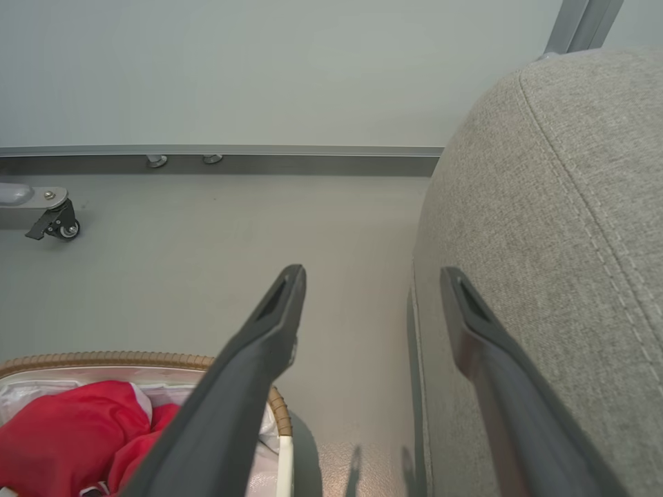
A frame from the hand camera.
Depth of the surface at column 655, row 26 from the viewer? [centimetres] Roughly 39.4 cm from the viewpoint.
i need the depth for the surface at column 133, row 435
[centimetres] Maybe 29.3 cm.
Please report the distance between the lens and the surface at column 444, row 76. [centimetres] Somewhere near 48.0 cm.
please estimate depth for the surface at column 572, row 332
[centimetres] Depth: 12.2 cm.
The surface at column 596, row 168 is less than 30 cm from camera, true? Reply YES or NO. YES
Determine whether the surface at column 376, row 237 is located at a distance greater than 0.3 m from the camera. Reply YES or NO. YES
